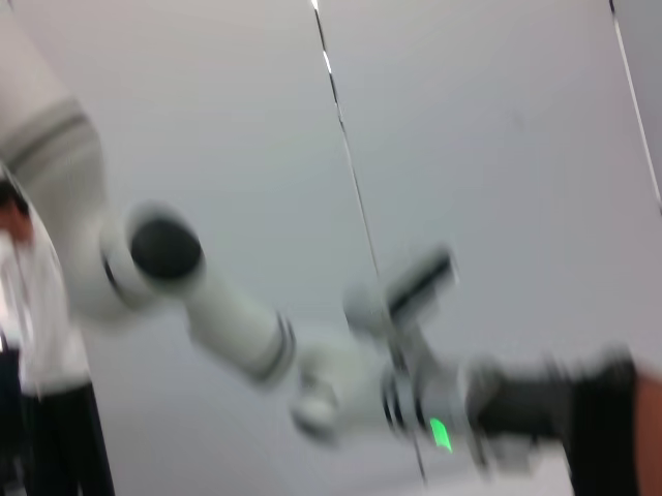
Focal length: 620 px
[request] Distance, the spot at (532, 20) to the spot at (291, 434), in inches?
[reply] approx. 25.6 inches
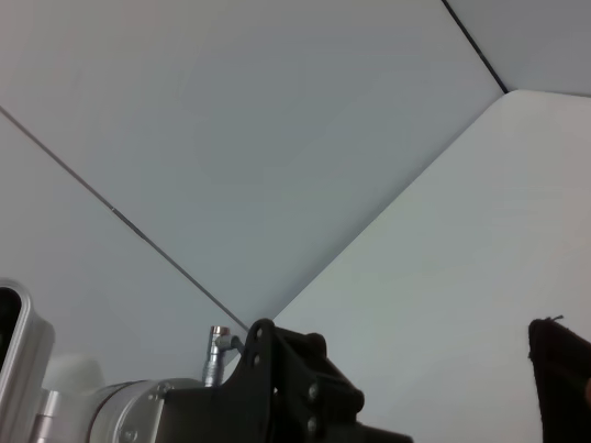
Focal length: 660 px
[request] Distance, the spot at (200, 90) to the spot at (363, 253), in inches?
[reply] approx. 9.8 inches
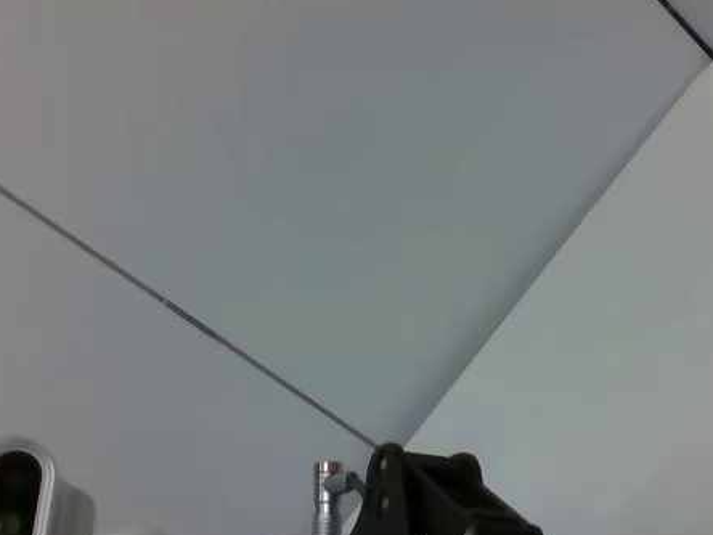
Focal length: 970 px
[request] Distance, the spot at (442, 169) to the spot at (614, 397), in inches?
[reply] approx. 8.9 inches
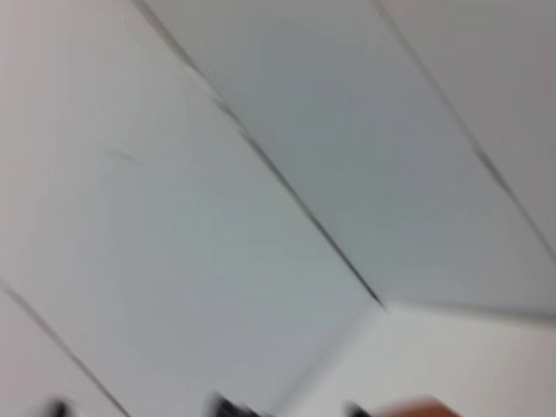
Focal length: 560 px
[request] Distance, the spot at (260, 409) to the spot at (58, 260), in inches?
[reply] approx. 14.6 inches
